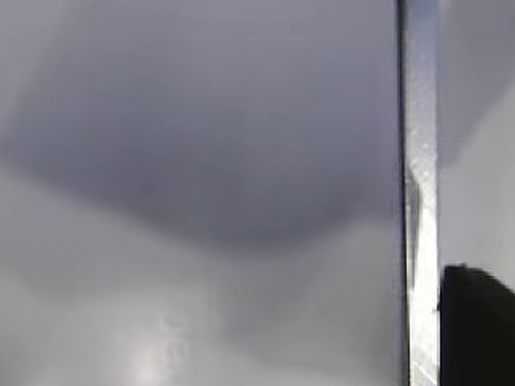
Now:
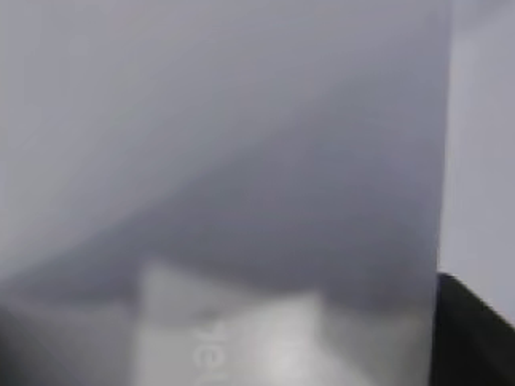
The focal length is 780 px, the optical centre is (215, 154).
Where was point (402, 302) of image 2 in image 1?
moved
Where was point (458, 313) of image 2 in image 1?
on the gripper
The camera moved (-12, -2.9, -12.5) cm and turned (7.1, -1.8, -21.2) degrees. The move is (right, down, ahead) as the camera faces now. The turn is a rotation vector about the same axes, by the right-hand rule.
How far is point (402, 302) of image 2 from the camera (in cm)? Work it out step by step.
Match in image 1: it moved, so can't triangulate
Depth by eye ≈ 10.5 cm
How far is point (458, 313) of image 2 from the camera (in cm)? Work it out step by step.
Match in image 1: it moves with the camera, so can't triangulate
Depth by eye ≈ 10.0 cm
